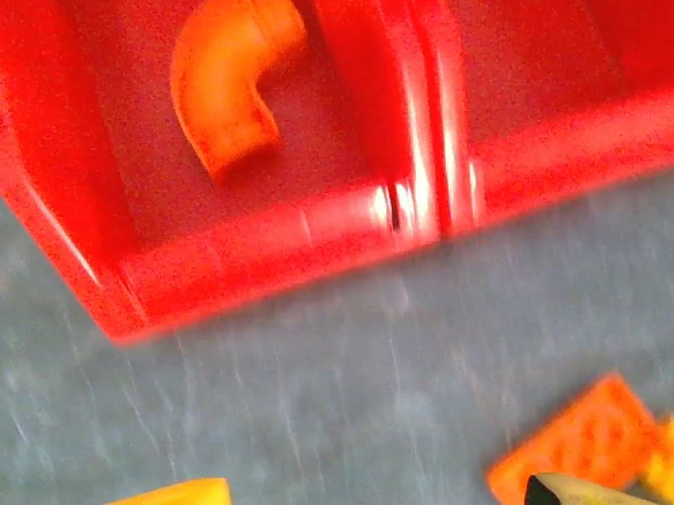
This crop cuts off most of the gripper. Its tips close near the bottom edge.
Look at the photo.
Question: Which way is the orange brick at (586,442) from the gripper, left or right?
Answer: right

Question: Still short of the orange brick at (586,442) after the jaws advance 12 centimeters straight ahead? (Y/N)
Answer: N

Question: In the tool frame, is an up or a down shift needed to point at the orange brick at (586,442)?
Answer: down

